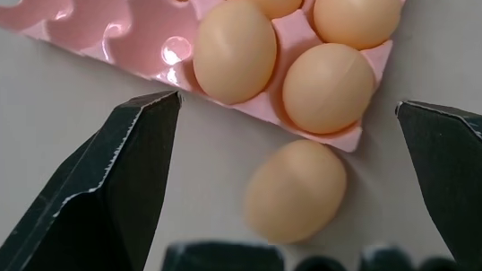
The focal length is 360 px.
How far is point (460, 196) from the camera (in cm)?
7.3
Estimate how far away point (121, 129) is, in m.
0.066
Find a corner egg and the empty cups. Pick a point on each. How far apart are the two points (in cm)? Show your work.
Corner egg: at (295, 189), depth ≈ 14.7 cm
Empty cups: at (90, 16), depth ≈ 21.6 cm
Offset in the image plane ≈ 14.7 cm
Depth offset = 21.6 − 14.7 = 6.9 cm
Total distance = √(offset in the image plane² + depth offset²) = √(14.7² + 6.9²) = 16.2 cm
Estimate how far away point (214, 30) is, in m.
0.159
